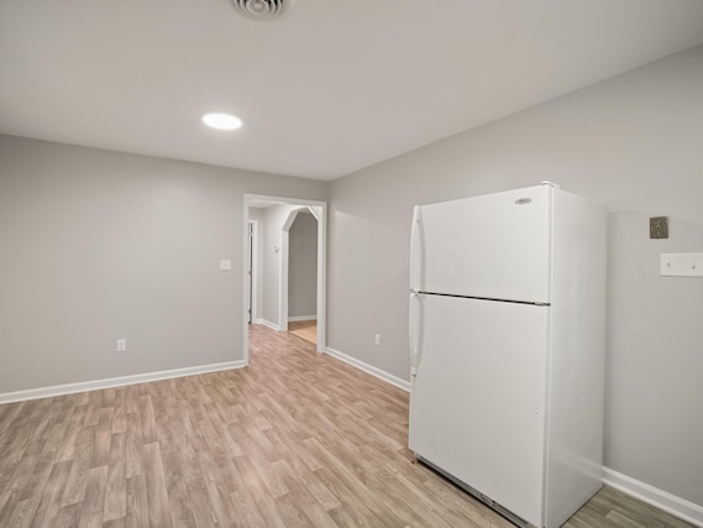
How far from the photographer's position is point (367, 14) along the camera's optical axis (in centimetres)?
154

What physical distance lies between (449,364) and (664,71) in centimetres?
200

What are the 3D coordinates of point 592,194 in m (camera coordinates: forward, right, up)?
(2.19, 1.49, 0.43)

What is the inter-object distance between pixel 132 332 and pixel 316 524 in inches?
113

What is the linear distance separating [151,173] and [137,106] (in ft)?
4.45

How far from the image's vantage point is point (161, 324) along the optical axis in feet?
12.1

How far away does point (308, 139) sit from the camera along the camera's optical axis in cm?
313

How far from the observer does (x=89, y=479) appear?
196 centimetres

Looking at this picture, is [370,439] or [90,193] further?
[90,193]

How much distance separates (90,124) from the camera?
8.94ft

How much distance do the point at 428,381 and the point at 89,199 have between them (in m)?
3.60

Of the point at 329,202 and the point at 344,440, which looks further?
the point at 329,202

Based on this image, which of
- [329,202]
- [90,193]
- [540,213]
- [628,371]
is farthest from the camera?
[329,202]

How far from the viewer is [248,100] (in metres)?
2.36

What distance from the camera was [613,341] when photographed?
2.10m

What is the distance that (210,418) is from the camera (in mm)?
2778

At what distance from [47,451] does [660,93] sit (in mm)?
4373

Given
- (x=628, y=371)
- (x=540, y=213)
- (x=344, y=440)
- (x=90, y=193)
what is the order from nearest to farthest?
(x=540, y=213), (x=628, y=371), (x=344, y=440), (x=90, y=193)

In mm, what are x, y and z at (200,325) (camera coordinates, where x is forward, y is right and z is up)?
(3910, -1775, -724)

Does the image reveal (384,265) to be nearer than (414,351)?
No

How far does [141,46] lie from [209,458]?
2486 mm

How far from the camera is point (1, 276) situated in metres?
2.94

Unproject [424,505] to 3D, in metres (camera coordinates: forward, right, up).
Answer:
(1.88, 0.39, -1.31)
